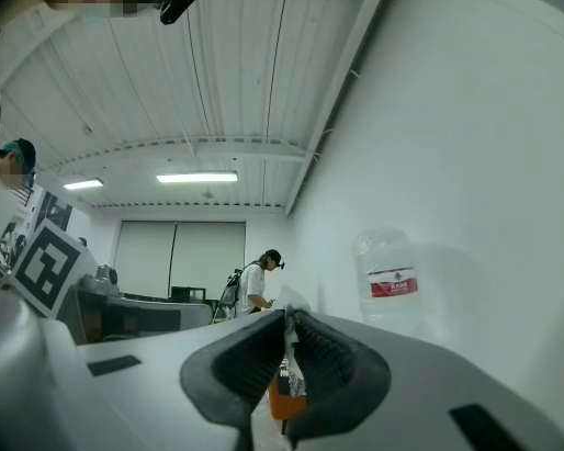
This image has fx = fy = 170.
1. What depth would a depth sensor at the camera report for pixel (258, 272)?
That's 1.67 meters.
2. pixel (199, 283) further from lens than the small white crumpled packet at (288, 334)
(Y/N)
Y
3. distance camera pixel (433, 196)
Estimated at 0.56 meters.
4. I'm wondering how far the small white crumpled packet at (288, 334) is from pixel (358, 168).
Estimated: 1.36 meters.
